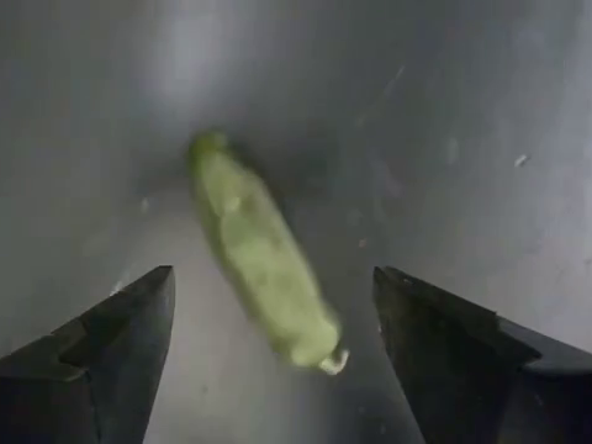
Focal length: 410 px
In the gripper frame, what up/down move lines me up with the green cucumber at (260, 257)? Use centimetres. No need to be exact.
3 down
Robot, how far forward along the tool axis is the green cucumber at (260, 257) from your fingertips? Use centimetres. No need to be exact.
7
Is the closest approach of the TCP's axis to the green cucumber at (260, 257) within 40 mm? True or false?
true
